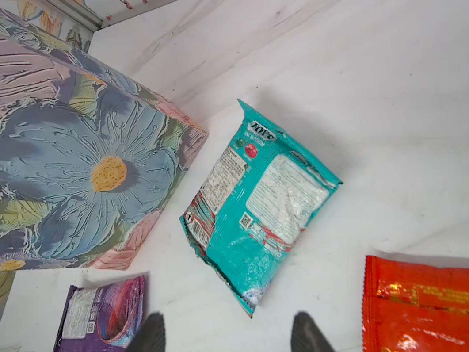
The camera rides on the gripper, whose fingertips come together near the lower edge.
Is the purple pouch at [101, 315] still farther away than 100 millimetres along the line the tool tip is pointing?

yes

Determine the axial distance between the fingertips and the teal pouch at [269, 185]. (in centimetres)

16.8 centimetres

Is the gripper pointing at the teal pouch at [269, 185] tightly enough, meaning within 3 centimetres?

no

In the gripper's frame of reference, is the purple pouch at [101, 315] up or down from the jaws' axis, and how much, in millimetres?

down 247 millimetres

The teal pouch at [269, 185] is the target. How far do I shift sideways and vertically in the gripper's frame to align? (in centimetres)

right 4.3 centimetres and down 5.3 centimetres

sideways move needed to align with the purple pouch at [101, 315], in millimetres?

left 152 millimetres

